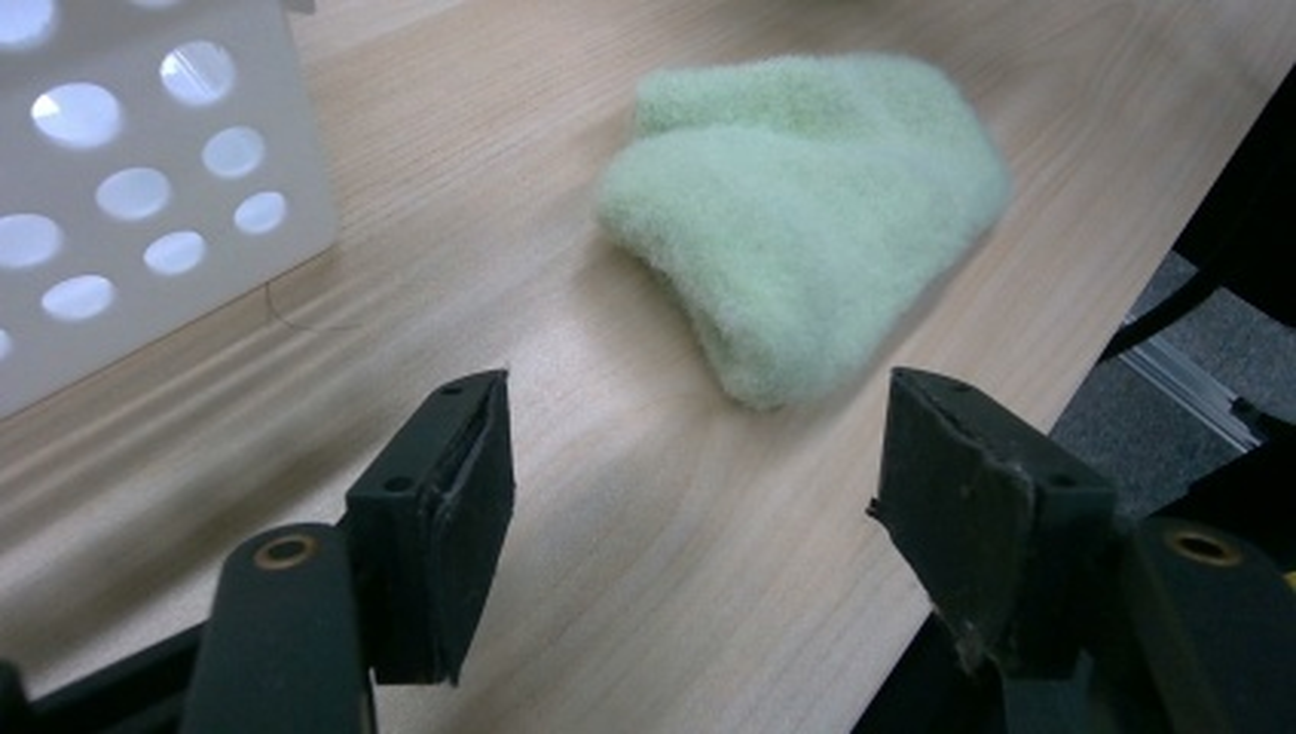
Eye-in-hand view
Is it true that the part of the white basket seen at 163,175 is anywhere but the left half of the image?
No.
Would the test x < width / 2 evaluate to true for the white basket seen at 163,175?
Yes.
